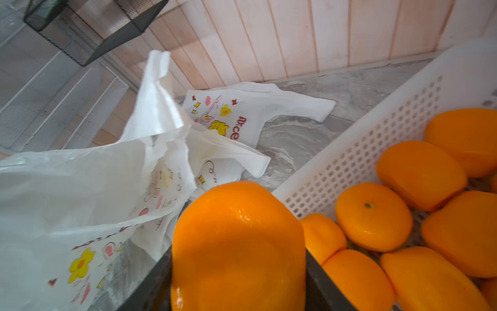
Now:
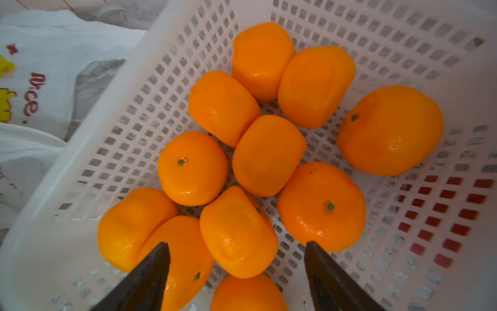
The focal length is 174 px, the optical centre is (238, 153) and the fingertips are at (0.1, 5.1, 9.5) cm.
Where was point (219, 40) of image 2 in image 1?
[418, 115]
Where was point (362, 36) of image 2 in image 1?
out of view
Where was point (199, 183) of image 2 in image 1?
[386, 230]
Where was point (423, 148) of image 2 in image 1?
out of view
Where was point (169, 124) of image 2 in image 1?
[353, 172]
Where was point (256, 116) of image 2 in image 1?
[464, 188]
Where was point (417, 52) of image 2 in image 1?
out of view
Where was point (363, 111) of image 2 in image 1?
out of view
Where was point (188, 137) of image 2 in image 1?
[376, 187]
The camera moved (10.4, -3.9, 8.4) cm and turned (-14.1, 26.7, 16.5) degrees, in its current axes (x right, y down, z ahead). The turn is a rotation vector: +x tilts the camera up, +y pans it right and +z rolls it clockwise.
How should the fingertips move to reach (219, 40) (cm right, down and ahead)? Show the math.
In image 1: (418, 115)
Lens distortion: small
Corrected for the turn = (418, 115) rotated by (14.1, -26.7, -16.5) degrees = (290, 52)
Parallax in x = 290 − 219 = 71 px
Pixels from centre = 290 − 238 = 52 px
Depth = (focal length × move right − pixels from centre × move ahead) ÷ parallax = (174 × 10.4 − 52 × 8.4) ÷ 71 = (1809.6 − 436.8) ÷ 71 = 1372.8 ÷ 71 = 19.3 cm
Right of the camera ≈ -2.2 cm
Down from the camera ≈ -11.7 cm
Offset = (right, down, depth) − fingertips = (-2.2, -11.7, 19.3) − (0.1, 5.1, 9.5) = (-2.3, -16.8, 9.8) cm
Between the fingers? no
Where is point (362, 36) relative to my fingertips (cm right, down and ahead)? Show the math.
In image 1: out of view, so can't triangulate
Depth ≈ 15.5 cm
Right of the camera ≈ 11.1 cm
Down from the camera ≈ -9.7 cm
Offset = (right, down, depth) − fingertips = (11.1, -9.7, 15.5) − (0.1, 5.1, 9.5) = (11.0, -14.8, 6.0) cm
Between the fingers? no
